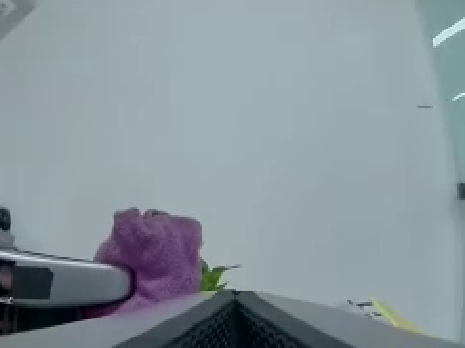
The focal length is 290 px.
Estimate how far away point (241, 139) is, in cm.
113.8
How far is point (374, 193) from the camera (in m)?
1.165
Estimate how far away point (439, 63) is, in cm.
125.3
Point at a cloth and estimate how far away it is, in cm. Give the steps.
Location: (155, 244)
Opposite edges: (105, 263), (199, 263)
Span in pixels = 199 − 105 = 94 px
Real span ≈ 6.7 cm
Distance = focal length × real span / span in pixels = 290 × 6.7 / 94 = 20.7 cm
